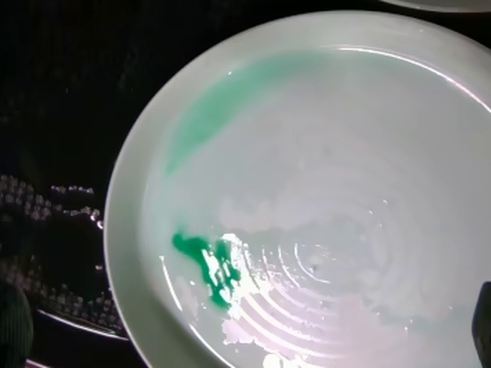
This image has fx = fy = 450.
The lateral shift required before the jaws line up with the black tray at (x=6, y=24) is 9.9 centimetres left.
In the camera picture, the vertical way to aim at the black tray is up.
Along the camera's viewing axis, the black tray is 18.4 centimetres out.
